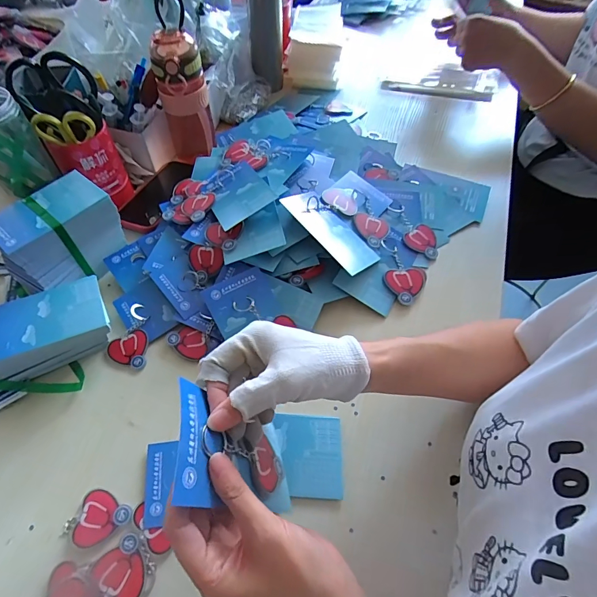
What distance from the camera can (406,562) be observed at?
0.337 m

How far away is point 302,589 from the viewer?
215 millimetres

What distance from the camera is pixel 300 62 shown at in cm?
81.5

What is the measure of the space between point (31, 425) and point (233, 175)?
41.1cm

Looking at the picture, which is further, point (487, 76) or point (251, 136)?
point (487, 76)

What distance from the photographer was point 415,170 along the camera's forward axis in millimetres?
643

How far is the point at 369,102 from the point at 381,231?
1.321 feet

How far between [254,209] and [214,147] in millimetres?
265

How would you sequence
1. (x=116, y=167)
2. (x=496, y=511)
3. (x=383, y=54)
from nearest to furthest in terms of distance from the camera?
(x=496, y=511), (x=116, y=167), (x=383, y=54)

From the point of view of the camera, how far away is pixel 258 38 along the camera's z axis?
0.797 meters

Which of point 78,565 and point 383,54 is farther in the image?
point 383,54

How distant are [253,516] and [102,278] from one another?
412mm

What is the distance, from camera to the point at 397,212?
22.79 inches

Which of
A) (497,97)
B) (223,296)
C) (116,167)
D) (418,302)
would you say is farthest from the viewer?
(497,97)

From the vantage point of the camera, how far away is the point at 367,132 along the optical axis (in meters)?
0.742

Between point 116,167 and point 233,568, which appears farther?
point 116,167

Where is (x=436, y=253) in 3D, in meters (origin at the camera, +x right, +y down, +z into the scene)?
(0.190, -0.061, 0.555)

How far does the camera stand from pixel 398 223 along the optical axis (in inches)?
22.56

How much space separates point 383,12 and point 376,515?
1.313 meters

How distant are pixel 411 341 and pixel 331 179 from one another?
13.28 inches

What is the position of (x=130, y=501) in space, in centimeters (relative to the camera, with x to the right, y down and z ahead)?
(-16.6, 20.2, 35.2)

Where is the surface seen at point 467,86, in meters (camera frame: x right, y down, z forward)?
(0.351, -0.444, 0.862)

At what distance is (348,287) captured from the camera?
0.488 metres
